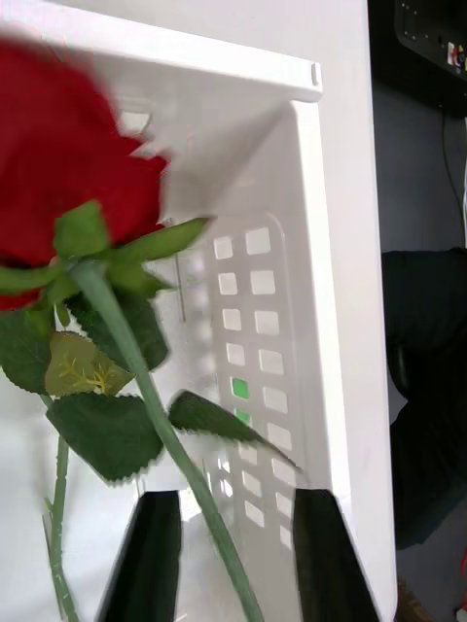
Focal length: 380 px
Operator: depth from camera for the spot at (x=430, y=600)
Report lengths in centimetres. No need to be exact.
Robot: 168
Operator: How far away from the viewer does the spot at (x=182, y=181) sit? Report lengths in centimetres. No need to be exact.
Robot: 27
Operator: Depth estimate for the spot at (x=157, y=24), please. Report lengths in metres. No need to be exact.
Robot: 0.27
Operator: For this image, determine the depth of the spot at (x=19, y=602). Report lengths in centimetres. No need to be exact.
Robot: 23
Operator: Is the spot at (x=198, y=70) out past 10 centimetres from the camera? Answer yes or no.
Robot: Yes
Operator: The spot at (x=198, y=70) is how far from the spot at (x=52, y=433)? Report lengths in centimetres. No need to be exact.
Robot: 21
